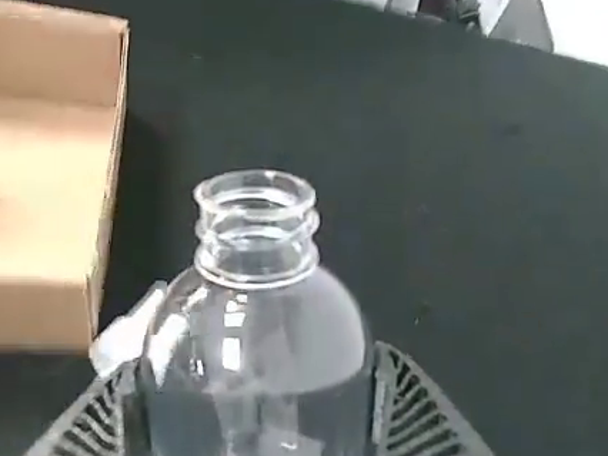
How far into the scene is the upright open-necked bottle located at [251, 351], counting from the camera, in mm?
108
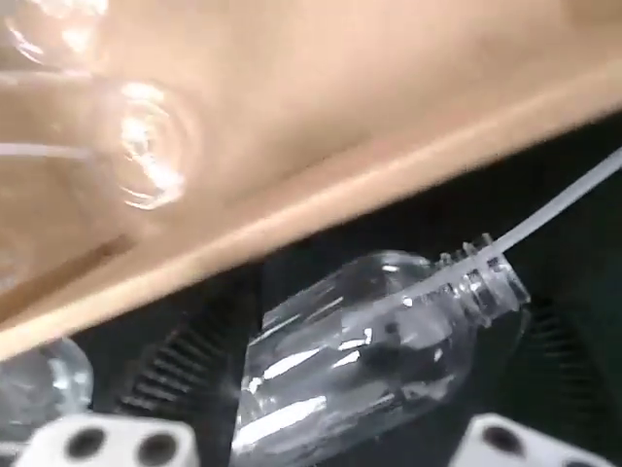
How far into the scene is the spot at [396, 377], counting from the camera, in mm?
140
